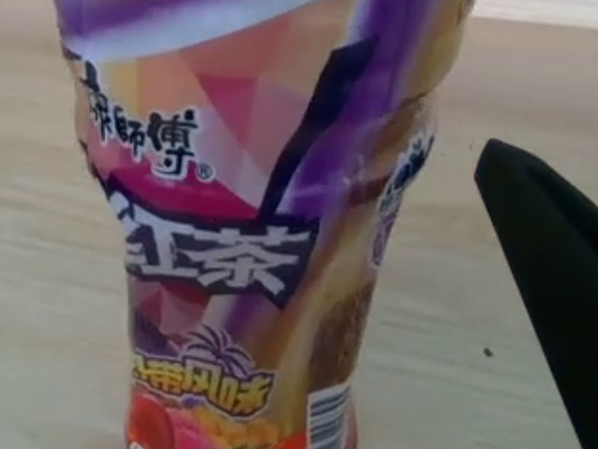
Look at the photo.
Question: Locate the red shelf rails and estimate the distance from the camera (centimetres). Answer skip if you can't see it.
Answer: skip

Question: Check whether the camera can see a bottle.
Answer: yes

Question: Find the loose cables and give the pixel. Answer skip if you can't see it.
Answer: skip

